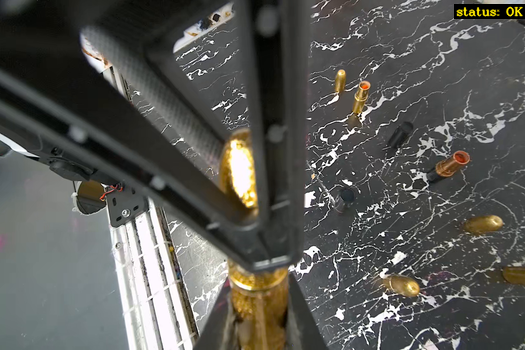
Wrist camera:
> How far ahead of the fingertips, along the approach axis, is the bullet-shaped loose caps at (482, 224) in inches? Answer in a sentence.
Measured along the approach axis, the fingertips are short of the bullet-shaped loose caps at (482, 224) by 5.5 inches.
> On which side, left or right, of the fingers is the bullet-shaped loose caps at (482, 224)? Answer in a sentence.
To bring the tool in line with the bullet-shaped loose caps at (482, 224), nudge it right.
